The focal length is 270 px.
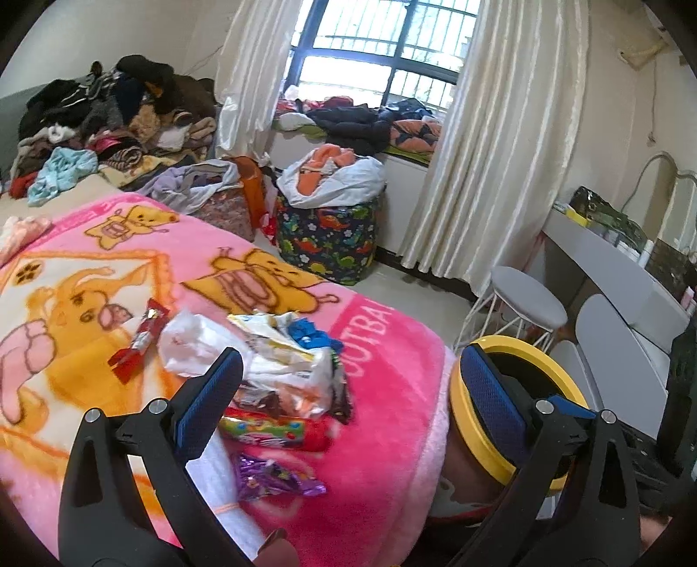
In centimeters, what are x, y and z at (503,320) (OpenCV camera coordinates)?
(94.6, 26.2, 142.3)

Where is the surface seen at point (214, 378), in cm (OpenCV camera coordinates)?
(-4.8, 3.6, 8.3)

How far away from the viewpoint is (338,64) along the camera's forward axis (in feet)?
5.992

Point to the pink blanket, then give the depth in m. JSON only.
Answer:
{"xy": [384, 436], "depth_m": 0.232}

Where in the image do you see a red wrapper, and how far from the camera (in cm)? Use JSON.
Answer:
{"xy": [139, 344], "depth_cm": 19.9}

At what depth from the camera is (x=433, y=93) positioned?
170.8cm

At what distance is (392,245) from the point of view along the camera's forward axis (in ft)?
5.118

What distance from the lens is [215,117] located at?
1.396 m

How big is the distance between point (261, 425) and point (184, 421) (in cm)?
14.5

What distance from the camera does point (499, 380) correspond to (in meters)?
0.079

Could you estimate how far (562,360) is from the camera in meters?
0.659

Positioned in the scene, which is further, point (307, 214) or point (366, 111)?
point (366, 111)

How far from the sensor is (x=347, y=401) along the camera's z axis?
0.225m

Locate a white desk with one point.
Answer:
(618, 271)

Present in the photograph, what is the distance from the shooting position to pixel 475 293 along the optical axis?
1381 mm

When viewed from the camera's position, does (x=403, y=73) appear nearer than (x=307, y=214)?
No

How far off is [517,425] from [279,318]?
0.785ft

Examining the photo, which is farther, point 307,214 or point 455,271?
point 455,271

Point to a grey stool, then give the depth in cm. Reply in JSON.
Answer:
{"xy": [522, 300], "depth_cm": 74.6}

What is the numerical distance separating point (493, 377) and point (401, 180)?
57.36 inches

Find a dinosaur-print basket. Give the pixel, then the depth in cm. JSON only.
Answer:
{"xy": [327, 235], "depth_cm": 118.5}

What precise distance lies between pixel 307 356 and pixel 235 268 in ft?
0.782
